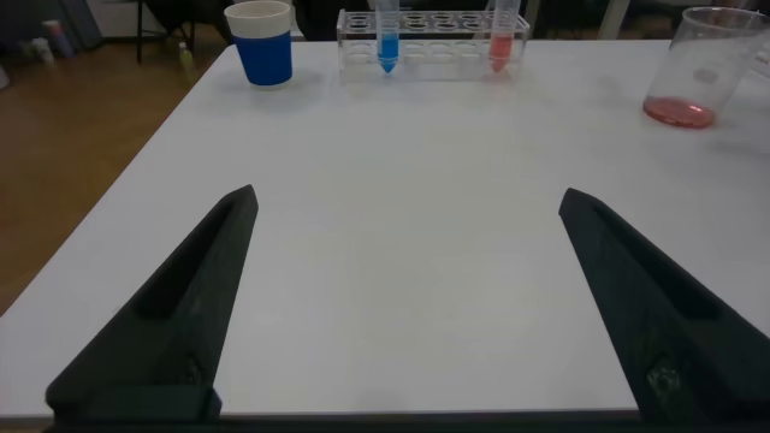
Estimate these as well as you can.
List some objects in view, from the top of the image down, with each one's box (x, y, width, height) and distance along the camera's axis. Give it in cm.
1. blue and white cup: [224, 0, 68, 87], 44.5 cm
2. test tube: [375, 0, 24, 73], 47.0 cm
3. test tube: [490, 0, 31, 72], 50.0 cm
4. clear plastic beaker: [644, 7, 126, 122], 37.1 cm
5. clear test tube rack: [337, 10, 192, 73], 60.9 cm
6. bottle: [42, 20, 33, 38], 240.8 cm
7. bottle: [31, 37, 24, 29], 243.0 cm
8. bottle: [18, 41, 19, 19], 246.3 cm
9. bottle: [179, 42, 18, 42], 212.6 cm

